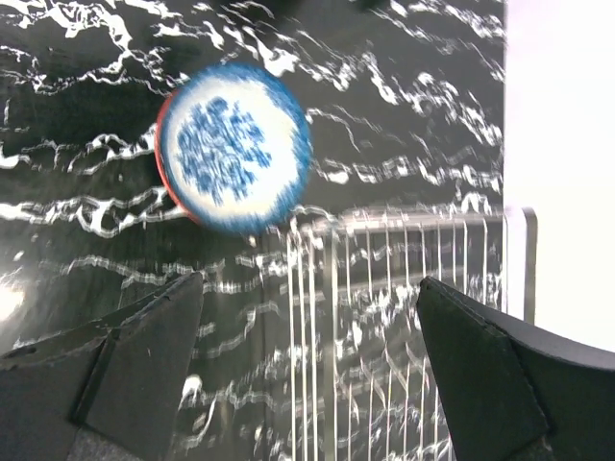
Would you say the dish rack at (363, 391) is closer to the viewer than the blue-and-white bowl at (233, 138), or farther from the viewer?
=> farther
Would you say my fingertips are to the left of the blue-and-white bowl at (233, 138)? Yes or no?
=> no
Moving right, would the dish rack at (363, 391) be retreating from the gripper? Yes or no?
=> yes
